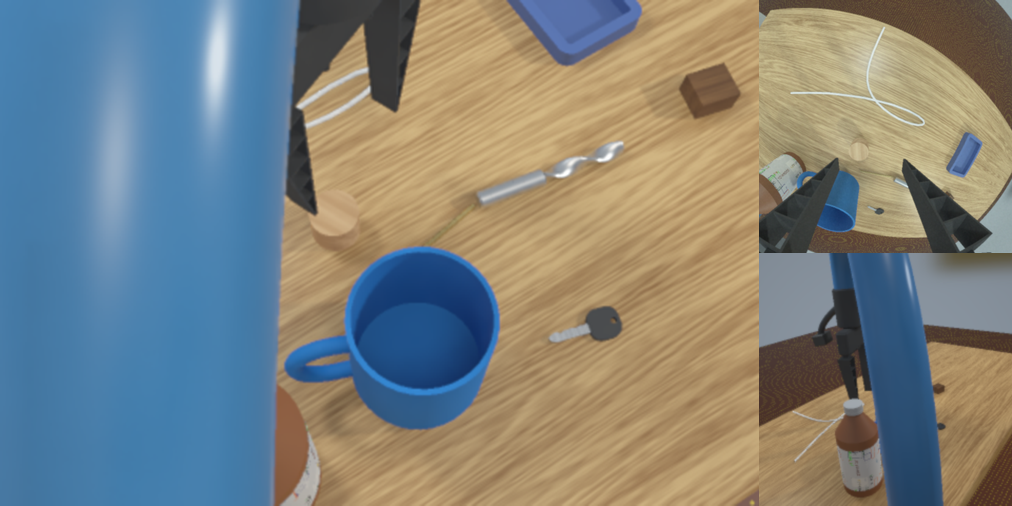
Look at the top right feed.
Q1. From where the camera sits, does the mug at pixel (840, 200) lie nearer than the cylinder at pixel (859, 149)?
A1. Yes

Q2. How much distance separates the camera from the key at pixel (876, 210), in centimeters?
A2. 24.0

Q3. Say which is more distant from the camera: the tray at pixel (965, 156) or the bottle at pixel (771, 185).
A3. tray

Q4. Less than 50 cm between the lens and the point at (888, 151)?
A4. Yes

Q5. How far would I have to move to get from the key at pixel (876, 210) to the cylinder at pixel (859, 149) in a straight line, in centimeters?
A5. 17.9

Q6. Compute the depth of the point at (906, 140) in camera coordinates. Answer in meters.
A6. 0.214

